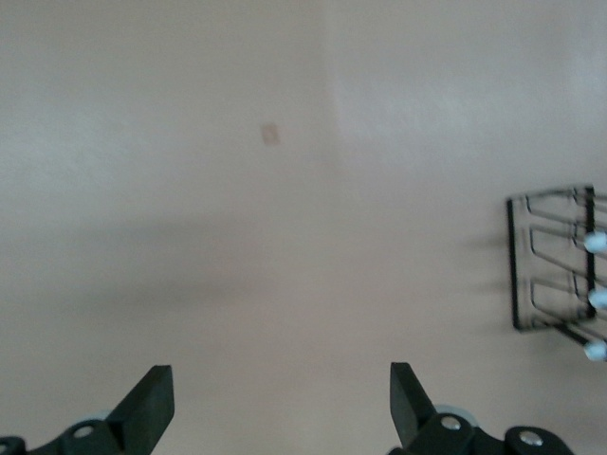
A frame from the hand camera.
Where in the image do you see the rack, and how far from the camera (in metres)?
(555, 261), 0.588 metres
